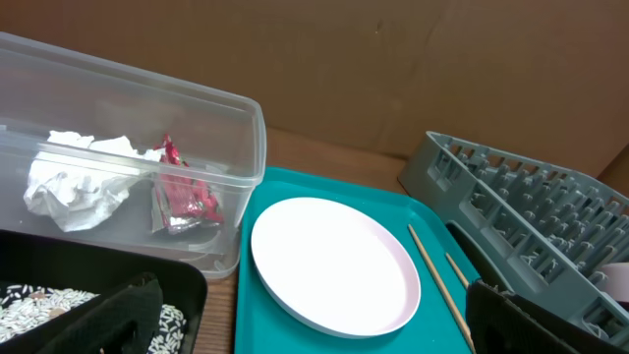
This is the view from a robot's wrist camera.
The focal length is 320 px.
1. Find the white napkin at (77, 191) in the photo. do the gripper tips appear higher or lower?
lower
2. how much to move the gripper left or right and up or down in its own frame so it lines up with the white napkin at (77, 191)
184 mm left / 45 mm down
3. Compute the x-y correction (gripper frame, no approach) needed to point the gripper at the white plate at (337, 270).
23 mm right / 168 mm down
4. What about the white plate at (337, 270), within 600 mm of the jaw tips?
yes
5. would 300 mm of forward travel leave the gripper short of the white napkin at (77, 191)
no
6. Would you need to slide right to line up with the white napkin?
no
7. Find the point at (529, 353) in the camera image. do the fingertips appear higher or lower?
higher
